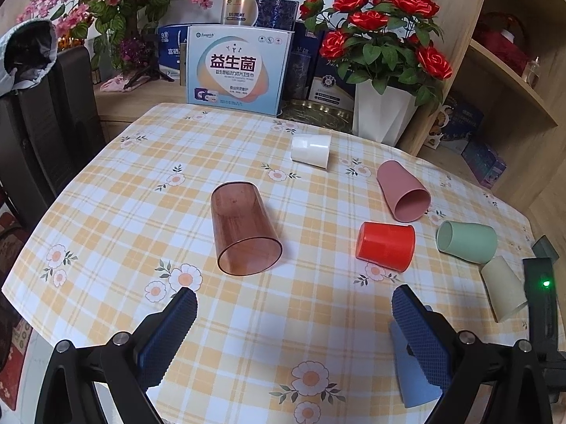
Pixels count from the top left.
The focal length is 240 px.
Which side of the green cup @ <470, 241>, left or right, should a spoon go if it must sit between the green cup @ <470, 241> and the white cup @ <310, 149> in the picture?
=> Left
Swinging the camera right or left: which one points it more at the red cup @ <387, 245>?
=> Right
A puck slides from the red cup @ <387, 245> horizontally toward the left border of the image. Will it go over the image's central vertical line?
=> Yes
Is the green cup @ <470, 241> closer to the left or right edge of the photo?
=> Right
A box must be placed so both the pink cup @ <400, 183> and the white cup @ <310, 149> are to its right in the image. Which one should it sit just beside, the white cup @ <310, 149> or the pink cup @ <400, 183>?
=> The white cup
